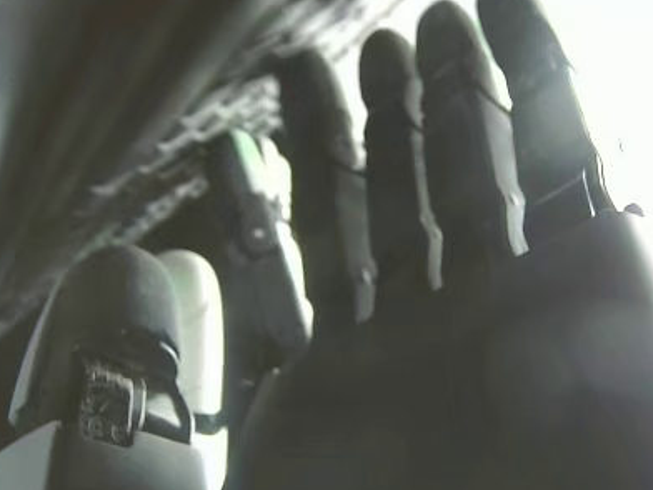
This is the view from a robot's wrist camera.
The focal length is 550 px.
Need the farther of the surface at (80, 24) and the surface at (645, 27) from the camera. The surface at (645, 27) is the farther one.
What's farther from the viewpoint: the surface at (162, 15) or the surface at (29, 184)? Farther: the surface at (29, 184)
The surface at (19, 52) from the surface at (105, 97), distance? Straight line: 2.2 cm.
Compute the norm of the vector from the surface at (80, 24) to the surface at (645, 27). roughly 41.0 cm
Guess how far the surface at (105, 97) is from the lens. I'd estimate 12.7 cm.
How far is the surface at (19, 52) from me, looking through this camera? It's 10.7 cm away.
